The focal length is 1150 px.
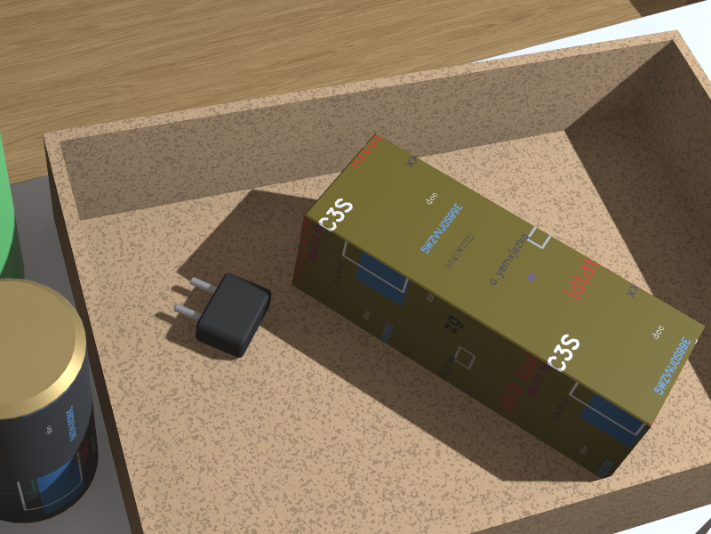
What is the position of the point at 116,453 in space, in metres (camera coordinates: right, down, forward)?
(-0.112, 0.088, 0.543)

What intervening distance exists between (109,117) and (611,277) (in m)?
1.283

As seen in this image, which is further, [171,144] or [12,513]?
[171,144]

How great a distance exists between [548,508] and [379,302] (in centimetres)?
14.9

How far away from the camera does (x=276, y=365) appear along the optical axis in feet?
2.024

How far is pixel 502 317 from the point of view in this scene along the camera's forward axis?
572 millimetres

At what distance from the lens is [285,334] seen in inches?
24.73

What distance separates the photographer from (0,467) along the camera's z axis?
49.5 cm

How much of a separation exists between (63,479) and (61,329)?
8.8 cm

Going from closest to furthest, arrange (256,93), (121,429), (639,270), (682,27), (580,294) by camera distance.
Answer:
1. (121,429)
2. (580,294)
3. (639,270)
4. (682,27)
5. (256,93)

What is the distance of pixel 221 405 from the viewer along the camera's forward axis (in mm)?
599

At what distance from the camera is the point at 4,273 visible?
1.924 ft

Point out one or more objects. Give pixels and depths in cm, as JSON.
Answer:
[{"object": "plug", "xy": [229, 313], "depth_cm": 60.9}, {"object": "box", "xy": [493, 305], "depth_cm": 57.5}]

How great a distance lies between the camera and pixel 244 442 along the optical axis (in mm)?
590

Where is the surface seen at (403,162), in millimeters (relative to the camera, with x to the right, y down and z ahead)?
(25, -56, 618)

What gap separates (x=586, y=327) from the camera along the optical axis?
576 mm

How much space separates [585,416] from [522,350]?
1.90 inches

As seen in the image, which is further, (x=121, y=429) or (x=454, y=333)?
(x=454, y=333)
